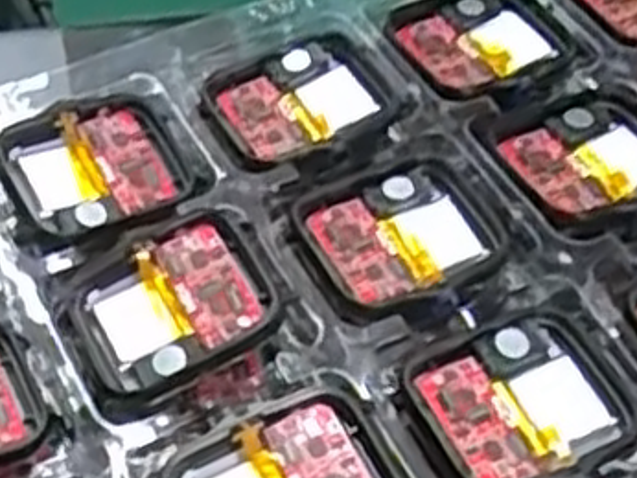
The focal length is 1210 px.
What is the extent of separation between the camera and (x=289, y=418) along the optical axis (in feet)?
0.801

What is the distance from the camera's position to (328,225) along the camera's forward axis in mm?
285

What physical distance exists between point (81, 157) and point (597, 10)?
0.494 ft

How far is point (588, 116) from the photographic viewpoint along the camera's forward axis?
318mm

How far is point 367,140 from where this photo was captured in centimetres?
30.1

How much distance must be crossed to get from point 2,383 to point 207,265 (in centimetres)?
5.2

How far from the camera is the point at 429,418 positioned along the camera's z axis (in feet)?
0.844

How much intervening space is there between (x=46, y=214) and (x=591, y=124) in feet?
0.456

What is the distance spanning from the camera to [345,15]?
1.088 ft

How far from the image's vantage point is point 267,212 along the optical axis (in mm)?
288

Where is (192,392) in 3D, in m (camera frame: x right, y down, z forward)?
(-0.027, 0.033, 0.259)

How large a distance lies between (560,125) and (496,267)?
0.178ft

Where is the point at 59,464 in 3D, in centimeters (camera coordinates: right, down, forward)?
(-5.4, 4.7, 24.5)

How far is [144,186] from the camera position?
293mm

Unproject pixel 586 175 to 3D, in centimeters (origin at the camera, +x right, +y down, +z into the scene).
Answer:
(6.4, -1.5, 30.4)

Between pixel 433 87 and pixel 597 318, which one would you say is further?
pixel 433 87

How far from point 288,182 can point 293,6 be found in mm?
61

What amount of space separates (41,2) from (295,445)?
0.252 metres

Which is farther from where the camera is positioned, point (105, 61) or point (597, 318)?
point (105, 61)

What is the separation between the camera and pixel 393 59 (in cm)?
32.6
